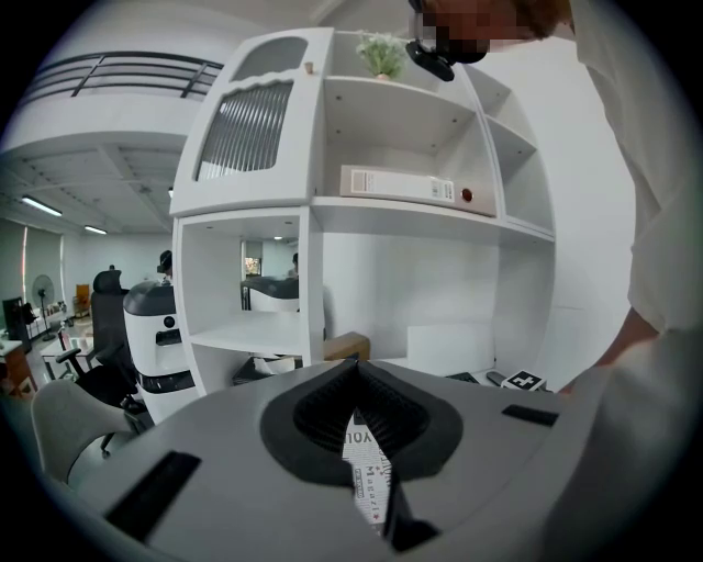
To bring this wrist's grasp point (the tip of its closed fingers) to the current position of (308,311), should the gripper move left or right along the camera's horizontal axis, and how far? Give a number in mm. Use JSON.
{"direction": "left", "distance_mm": 84}

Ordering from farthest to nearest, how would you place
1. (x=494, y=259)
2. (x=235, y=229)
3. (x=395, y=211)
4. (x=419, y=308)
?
(x=419, y=308) → (x=494, y=259) → (x=235, y=229) → (x=395, y=211)

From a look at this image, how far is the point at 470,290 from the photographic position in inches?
26.46

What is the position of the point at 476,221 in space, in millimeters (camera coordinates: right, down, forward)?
(247, -117, 280)

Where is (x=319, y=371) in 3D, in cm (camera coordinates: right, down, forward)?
(-2.0, 5.4, 8.8)

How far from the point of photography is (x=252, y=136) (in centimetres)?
22.5

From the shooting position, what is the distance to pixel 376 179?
0.254m

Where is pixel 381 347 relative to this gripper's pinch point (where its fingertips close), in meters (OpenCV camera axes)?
(0.184, 0.410, 0.957)

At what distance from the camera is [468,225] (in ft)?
1.031

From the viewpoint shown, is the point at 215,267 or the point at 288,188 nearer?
the point at 288,188

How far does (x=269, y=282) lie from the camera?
105.3 centimetres

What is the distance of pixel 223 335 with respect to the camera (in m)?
0.291

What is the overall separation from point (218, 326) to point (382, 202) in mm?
452

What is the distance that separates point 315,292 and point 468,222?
1.162 feet

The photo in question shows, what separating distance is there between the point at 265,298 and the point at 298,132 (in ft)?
3.206

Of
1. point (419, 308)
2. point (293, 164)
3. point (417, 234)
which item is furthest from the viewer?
point (419, 308)

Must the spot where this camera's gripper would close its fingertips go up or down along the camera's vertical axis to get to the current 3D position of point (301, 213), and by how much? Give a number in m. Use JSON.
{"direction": "up", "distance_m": 0.160}

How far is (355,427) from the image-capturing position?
0.338 meters

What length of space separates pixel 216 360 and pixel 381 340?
94.1cm

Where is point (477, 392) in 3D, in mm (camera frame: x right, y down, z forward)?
(56, 52, 56)

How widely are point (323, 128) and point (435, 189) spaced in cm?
31.0

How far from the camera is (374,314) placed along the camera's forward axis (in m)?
1.106

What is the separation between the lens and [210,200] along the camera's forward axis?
0.733 feet

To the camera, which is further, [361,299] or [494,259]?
[361,299]

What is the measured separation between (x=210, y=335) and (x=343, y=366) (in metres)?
0.359

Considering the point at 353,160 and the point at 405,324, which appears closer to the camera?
the point at 353,160

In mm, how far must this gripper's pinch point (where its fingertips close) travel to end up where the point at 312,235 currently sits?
247
